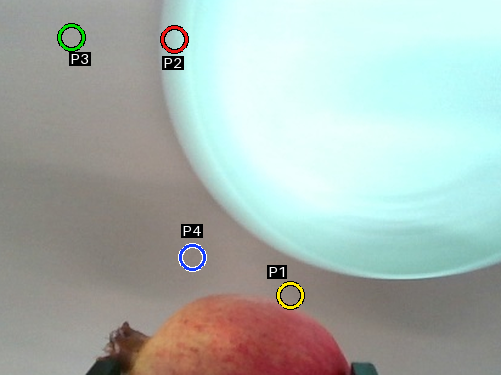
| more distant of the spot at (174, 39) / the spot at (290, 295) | the spot at (290, 295) |
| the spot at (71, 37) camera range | 10.3 in |
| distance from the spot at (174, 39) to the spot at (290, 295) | 6.7 in |
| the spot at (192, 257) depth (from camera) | 12.0 in |
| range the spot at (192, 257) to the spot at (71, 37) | 5.8 in |
